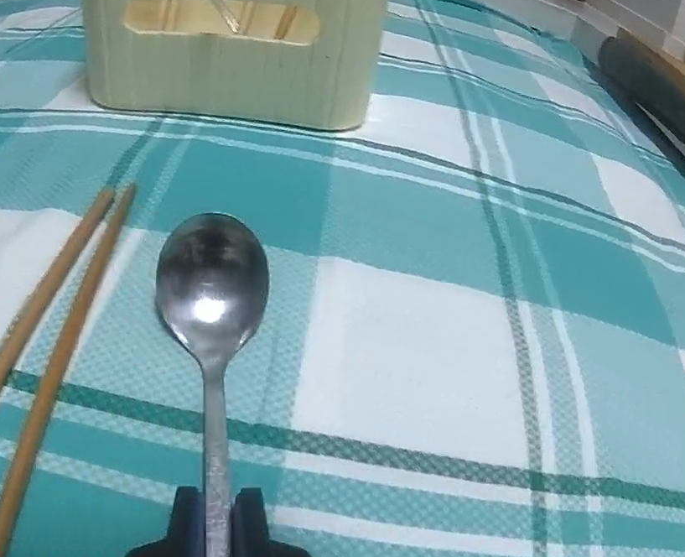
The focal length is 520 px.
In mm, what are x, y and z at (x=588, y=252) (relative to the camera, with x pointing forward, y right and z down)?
(244, 127, -18)

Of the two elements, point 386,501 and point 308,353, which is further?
point 308,353

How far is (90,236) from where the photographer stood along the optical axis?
6.98 inches

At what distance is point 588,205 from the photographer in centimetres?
28.1

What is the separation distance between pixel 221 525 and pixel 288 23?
0.219m

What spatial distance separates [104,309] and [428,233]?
134mm

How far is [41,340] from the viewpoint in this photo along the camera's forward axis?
139 mm

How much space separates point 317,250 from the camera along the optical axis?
0.196 metres

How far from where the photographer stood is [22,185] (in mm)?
195

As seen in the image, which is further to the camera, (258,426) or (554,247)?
(554,247)

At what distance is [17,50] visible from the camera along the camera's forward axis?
325mm

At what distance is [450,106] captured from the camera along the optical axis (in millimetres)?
333

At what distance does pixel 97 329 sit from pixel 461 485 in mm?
120

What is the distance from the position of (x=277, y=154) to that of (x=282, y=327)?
0.356ft

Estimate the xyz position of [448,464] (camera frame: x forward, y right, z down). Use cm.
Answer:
(14.1, 3.3, 5.2)

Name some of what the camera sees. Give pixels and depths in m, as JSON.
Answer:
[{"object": "steel spoon", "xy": [212, 282], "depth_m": 0.152}]

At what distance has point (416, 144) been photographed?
0.279 metres

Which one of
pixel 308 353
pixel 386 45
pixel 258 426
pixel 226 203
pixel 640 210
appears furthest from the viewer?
pixel 386 45
